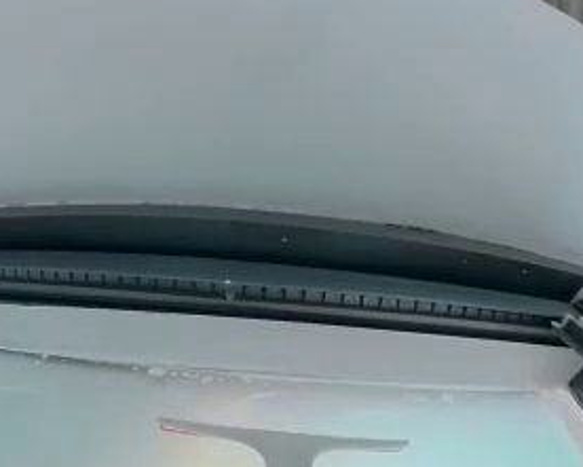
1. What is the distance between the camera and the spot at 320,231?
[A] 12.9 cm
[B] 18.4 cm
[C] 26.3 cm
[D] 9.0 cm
[C]
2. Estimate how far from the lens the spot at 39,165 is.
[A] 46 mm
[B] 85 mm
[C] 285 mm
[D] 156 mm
[C]
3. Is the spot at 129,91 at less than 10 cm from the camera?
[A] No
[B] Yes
[A]
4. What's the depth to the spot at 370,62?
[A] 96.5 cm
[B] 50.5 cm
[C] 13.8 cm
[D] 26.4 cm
[D]
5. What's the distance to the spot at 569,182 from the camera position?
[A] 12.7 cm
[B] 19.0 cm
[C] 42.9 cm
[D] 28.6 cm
[D]
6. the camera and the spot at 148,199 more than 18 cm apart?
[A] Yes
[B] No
[A]
